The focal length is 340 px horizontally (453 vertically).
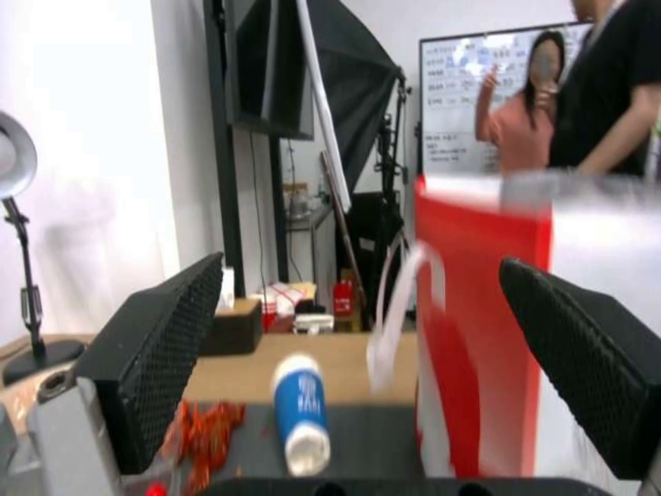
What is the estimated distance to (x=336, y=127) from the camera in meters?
1.245

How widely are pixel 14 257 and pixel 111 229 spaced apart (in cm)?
30.5

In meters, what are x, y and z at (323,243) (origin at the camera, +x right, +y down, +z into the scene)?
(-0.055, -0.030, 2.300)

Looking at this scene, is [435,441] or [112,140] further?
[112,140]

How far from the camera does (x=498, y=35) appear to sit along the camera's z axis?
2237 mm

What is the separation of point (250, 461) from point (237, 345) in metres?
0.296

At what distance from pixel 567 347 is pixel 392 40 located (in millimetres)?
2679

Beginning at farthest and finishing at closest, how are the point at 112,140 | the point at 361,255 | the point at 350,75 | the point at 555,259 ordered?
the point at 361,255 > the point at 350,75 > the point at 112,140 > the point at 555,259

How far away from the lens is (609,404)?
7.5cm

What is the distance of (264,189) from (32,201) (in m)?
0.697

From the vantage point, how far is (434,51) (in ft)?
7.535

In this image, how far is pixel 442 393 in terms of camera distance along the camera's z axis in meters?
0.282

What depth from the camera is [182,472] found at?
45.8 cm

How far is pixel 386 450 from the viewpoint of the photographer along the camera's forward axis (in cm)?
48.8

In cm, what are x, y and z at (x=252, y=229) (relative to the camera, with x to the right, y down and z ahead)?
(-28.5, -5.4, 119.3)

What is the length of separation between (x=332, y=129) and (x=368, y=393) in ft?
2.689

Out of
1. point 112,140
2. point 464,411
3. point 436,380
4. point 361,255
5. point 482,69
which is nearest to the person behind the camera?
point 464,411

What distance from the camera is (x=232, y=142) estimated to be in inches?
37.09

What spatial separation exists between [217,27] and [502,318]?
0.884 m

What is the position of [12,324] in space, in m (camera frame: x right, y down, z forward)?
(-0.905, 0.158, 0.934)

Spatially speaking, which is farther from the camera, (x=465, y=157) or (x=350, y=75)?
(x=465, y=157)

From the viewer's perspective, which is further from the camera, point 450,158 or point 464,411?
point 450,158

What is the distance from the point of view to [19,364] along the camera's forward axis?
72.8cm
